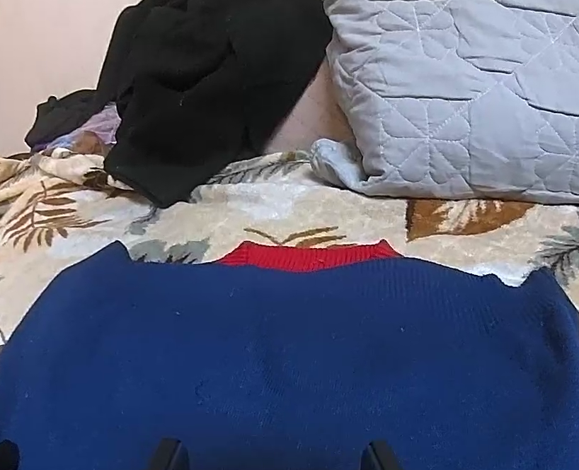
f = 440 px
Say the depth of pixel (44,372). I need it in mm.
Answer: 237mm
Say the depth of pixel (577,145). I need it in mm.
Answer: 326mm
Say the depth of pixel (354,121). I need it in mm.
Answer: 404mm
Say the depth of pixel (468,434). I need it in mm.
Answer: 170mm
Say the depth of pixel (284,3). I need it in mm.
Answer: 516mm
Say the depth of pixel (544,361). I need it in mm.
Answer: 194mm
